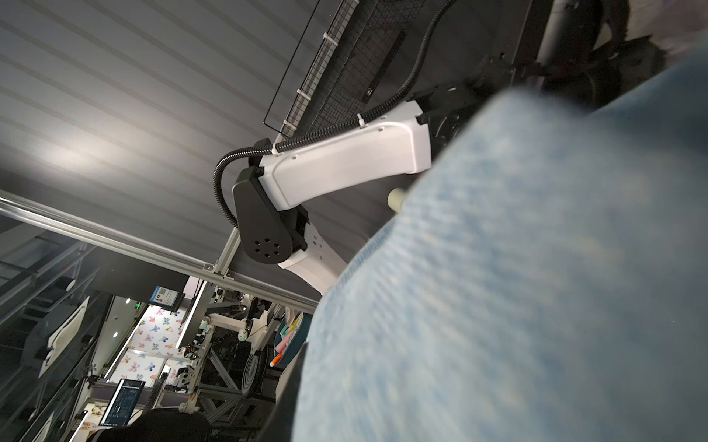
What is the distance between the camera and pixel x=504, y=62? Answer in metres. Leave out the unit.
0.218
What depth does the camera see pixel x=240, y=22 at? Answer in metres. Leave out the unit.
0.524
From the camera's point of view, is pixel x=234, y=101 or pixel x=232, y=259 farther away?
pixel x=232, y=259
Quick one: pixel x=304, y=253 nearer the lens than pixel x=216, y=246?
yes
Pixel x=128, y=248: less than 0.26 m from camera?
no
